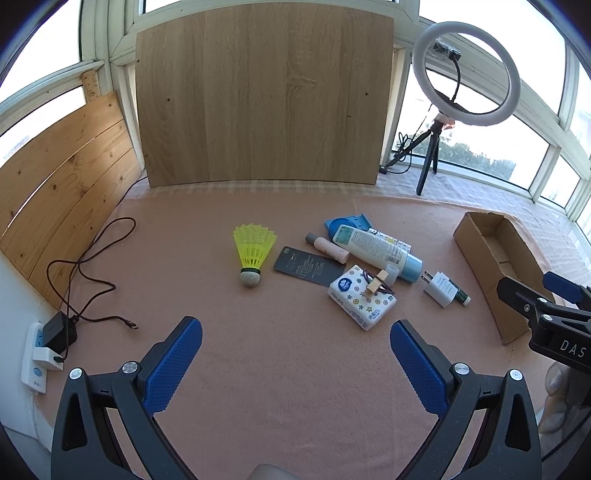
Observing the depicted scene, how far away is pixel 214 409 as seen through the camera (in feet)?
0.646

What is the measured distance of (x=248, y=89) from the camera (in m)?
0.358

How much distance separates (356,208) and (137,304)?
420 mm

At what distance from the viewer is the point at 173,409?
18.8 cm

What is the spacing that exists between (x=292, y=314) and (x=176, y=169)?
421 millimetres

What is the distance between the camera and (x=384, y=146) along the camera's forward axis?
0.523m

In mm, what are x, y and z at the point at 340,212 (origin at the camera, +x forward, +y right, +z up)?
(420, 81, 74)

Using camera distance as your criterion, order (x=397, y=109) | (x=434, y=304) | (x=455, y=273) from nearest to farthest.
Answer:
(x=434, y=304)
(x=455, y=273)
(x=397, y=109)

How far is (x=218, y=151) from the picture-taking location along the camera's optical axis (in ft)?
1.434

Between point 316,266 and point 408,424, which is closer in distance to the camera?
point 408,424

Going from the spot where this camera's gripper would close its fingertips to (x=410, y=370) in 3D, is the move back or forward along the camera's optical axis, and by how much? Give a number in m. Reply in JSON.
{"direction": "back", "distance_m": 0.050}

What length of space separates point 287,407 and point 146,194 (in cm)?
53.8

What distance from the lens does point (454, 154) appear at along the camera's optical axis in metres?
0.585

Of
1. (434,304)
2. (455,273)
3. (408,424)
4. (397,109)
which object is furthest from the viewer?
(397,109)

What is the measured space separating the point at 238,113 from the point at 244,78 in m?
0.078

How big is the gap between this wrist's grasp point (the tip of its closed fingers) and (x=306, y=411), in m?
0.158

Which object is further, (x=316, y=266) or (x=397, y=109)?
(x=397, y=109)

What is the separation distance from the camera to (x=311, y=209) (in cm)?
42.2

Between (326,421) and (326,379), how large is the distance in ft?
0.170

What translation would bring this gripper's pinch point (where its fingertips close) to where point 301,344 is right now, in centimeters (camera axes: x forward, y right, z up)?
(12.7, 0.6, -7.6)

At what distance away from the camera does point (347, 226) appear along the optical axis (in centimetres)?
35.3

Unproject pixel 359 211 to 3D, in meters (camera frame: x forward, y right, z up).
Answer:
(0.423, 0.121, 0.077)

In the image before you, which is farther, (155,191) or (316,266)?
(155,191)

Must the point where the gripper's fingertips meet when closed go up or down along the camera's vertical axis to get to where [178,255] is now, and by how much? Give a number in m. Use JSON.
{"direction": "up", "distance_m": 0.029}

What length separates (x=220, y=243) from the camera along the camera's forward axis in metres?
0.357

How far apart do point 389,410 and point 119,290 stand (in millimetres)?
420

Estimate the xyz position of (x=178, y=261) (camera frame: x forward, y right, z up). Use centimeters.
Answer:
(32.8, -19.0, -1.6)
